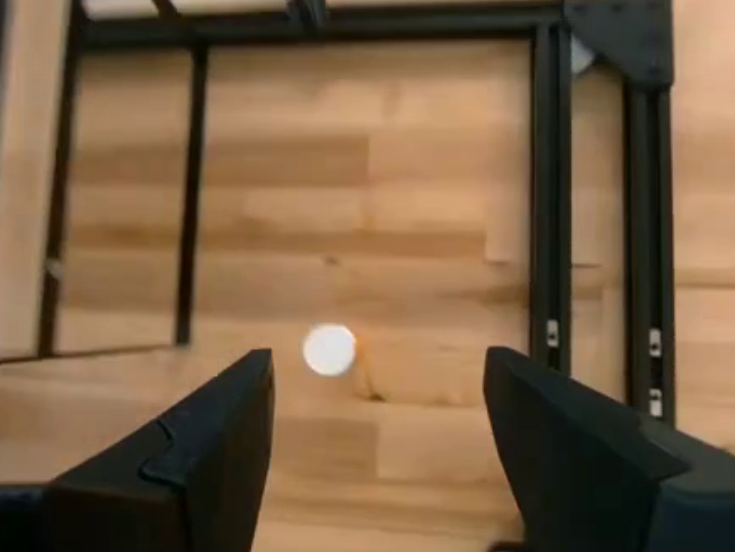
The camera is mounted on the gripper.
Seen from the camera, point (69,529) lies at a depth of 3.7cm.
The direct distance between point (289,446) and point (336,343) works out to 9.8cm.
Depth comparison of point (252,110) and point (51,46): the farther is point (252,110).
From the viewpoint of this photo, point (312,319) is 35.6cm away.
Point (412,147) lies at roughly 36.3cm from the camera.
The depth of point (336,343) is 29.2cm.
